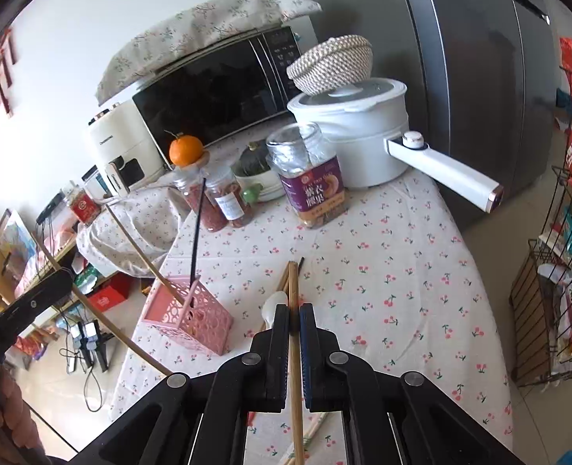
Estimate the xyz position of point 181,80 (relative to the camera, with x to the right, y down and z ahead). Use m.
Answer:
(-0.261, -0.384, 0.479)

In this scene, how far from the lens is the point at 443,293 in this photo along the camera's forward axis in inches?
10.04

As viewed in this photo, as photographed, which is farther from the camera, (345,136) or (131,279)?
(131,279)

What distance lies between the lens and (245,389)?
6.4cm

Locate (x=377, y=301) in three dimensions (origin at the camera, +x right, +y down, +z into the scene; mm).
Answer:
(118, 87, 286)

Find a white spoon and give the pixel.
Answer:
[272,303]

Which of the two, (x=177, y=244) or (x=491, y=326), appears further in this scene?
(x=177, y=244)

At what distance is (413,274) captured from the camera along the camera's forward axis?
0.959 feet

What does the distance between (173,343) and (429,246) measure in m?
0.431

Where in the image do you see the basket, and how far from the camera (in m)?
(188, 319), 0.255 m

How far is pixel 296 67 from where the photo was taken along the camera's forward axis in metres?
0.366

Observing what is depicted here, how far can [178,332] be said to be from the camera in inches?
10.15

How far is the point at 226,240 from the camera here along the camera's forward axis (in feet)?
1.574

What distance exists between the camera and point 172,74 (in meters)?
0.461

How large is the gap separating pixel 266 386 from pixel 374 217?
37.1cm

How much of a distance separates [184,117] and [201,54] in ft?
0.570

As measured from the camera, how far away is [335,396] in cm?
6.1

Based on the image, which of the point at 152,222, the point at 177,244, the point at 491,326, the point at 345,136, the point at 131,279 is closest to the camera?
the point at 491,326

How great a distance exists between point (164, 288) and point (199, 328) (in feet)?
0.267
